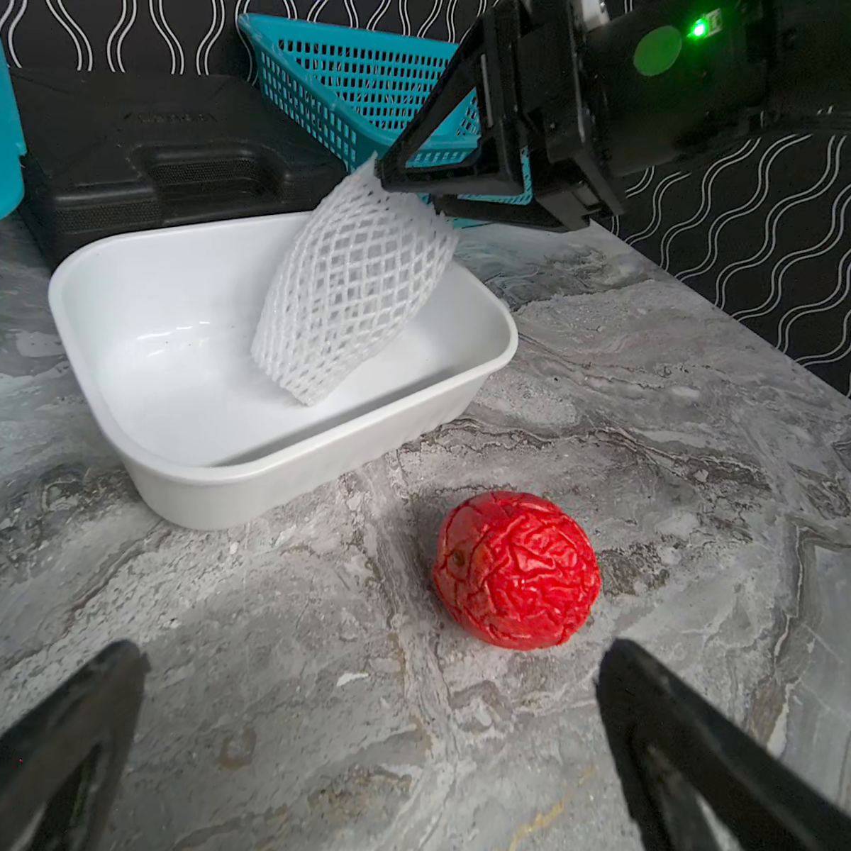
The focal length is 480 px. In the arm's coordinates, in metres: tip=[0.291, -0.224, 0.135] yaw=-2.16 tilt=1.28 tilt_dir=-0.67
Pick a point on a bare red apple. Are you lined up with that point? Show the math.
Bare red apple: at (515, 571)
Going straight down, the gripper lands at: (291, 792)
Error right in the image ≈ 0.076 m
Error up in the image ≈ 0.061 m
Image right, in the arm's axes = (cos(yaw), sin(yaw)) = (cos(-2.16), sin(-2.16)) = (-0.556, -0.831)
Image up, in the arm's axes = (-sin(yaw), cos(yaw)) = (0.831, -0.556)
Move = error right · image right + error up · image up = 0.076 · (-0.556, -0.831) + 0.061 · (0.831, -0.556) = (0.008, -0.097) m
New position = tip + move = (0.291, -0.224) + (0.008, -0.097) = (0.299, -0.321) m
Length of the move = √(0.008² + (-0.097)²) = 0.097 m
Lined up (within 0.02 m)? 0.097 ≥ 0.02, so no
